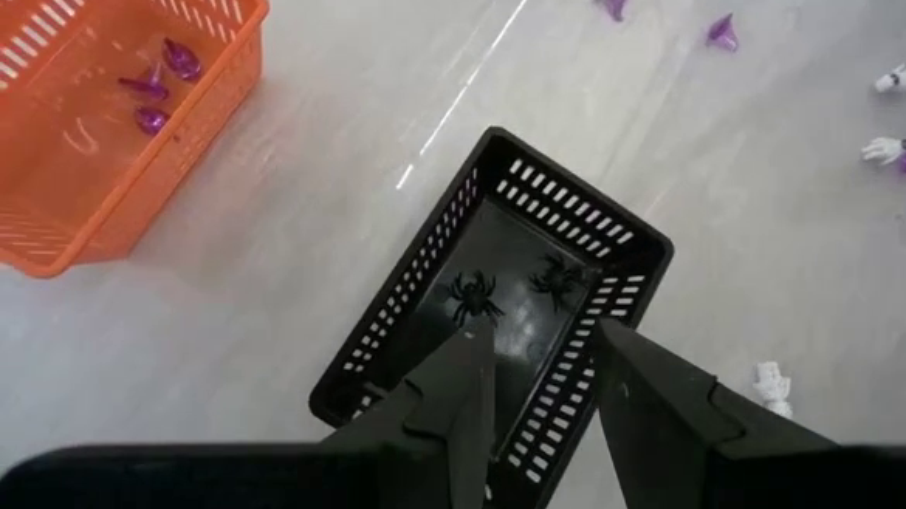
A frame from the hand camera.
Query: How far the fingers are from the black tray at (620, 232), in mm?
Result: 164 millimetres
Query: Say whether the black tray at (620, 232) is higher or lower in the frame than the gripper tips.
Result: Higher
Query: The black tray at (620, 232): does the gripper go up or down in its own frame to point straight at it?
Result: Down
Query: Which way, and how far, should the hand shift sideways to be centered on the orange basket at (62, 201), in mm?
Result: Left: 228 millimetres
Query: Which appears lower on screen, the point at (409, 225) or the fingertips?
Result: The fingertips
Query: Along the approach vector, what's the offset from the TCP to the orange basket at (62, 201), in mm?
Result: 143 millimetres
